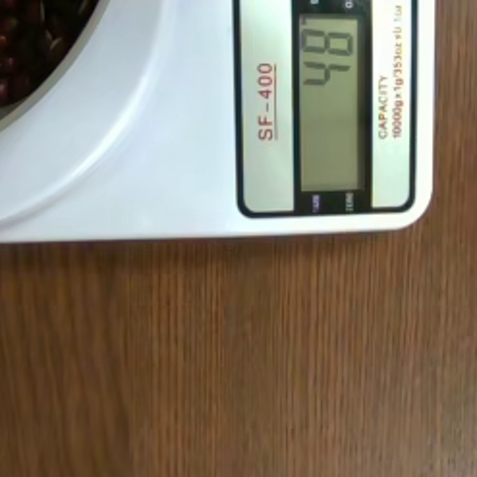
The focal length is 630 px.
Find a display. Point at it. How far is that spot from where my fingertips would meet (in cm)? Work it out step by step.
Where the fingertips would meet: at (251, 444), depth ≈ 9.5 cm
Display: at (331, 155), depth ≈ 19.1 cm
Forward = object depth - fingertip depth = 19.1 - 9.5 = 9.6 cm
Right of the fingertips ≈ 2.3 cm
Down from the fingertips ≈ -5.4 cm
Distance = sqrt(forward^2 + right^2 + down^2) = sqrt(9.6^2 + 2.3^2 + (-5.4)^2) = 11.3 cm
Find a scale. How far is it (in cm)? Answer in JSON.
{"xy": [228, 122], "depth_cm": 18.5}
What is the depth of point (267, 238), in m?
0.213
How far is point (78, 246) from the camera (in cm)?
21.0
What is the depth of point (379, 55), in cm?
19.0
